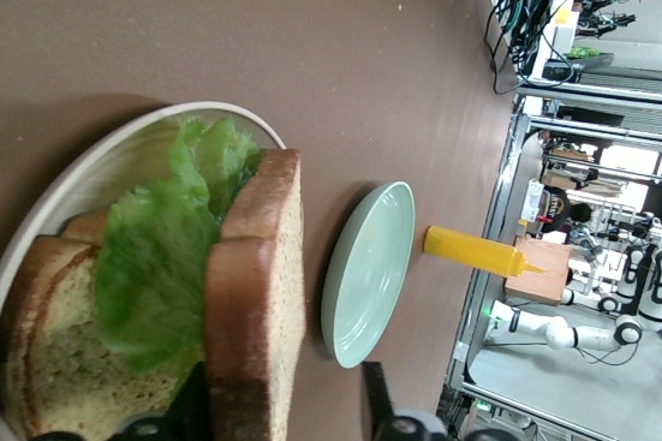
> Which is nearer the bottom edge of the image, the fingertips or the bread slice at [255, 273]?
The fingertips
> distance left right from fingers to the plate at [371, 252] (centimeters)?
Right 6.9 cm
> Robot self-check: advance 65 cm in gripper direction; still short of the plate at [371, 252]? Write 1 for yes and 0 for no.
0
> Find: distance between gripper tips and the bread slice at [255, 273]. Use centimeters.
Roughly 6.4 cm
